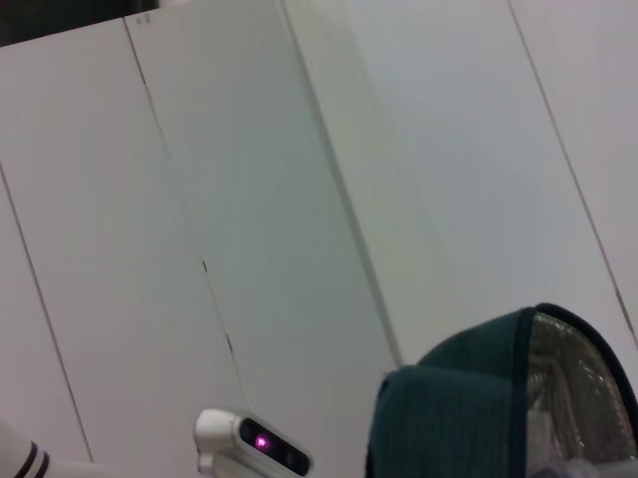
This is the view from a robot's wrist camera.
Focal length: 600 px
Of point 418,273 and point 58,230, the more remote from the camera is point 58,230.
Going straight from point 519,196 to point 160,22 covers 1.07 m.
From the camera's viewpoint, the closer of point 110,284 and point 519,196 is point 519,196.
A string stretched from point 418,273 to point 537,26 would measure 0.56 m.
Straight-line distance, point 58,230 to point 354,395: 0.78 m.
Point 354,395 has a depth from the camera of 1.41 m.
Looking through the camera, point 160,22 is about 1.46 m away.
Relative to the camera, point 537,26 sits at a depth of 0.63 m.
